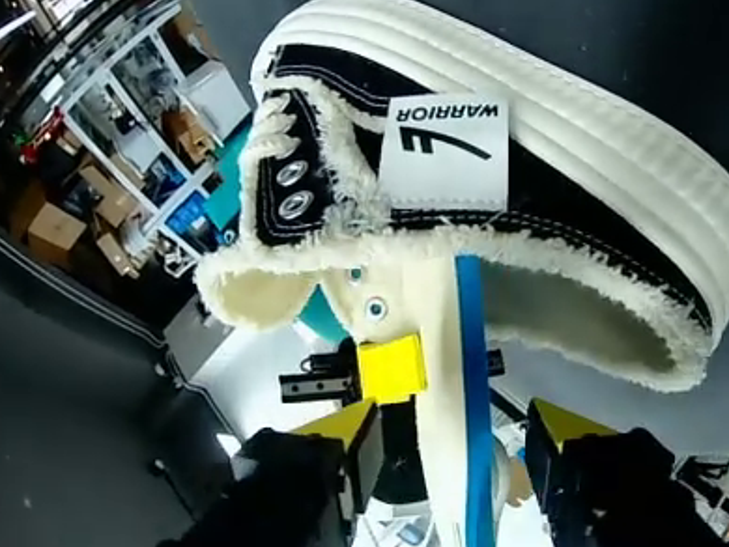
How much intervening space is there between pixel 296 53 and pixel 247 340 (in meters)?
3.928

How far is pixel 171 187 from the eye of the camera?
8.971 ft

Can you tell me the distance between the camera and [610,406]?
28.9 centimetres

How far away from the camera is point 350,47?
0.427 ft

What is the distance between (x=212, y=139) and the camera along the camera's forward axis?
4.982ft

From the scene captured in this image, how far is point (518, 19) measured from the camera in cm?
9.8

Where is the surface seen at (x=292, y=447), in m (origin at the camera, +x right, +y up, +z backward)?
(-0.018, -0.039, -0.082)

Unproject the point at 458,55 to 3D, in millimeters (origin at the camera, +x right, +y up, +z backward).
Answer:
(27, 69, -108)

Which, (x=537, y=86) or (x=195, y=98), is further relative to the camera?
(x=195, y=98)

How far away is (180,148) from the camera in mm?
2597

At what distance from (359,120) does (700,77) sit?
0.341ft

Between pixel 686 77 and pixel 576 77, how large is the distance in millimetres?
35

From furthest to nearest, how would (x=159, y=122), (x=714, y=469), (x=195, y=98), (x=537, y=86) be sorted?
1. (x=159, y=122)
2. (x=714, y=469)
3. (x=195, y=98)
4. (x=537, y=86)

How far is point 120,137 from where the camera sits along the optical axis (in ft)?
7.020

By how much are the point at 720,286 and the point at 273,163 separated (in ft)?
0.469

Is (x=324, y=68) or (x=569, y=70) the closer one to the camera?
(x=569, y=70)

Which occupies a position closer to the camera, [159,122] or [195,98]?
[195,98]

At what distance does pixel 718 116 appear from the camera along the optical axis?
64 mm

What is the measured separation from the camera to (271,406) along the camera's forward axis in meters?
3.566

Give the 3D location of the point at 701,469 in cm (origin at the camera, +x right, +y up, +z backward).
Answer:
(214.9, -140.8, -166.0)

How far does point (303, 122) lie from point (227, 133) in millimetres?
1596

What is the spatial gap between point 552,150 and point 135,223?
3178mm

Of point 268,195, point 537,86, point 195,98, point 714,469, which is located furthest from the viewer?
point 714,469
